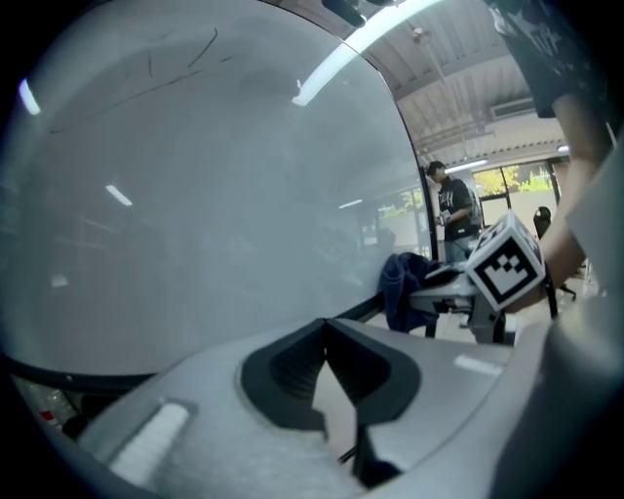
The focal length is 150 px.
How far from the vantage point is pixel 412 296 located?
191 mm

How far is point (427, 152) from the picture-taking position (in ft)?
7.078

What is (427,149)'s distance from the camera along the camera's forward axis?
210.7 centimetres

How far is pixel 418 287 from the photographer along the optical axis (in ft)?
0.642

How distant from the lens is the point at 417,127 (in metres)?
1.710

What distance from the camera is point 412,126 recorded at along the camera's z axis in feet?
5.595

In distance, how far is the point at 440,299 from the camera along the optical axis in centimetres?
15.0
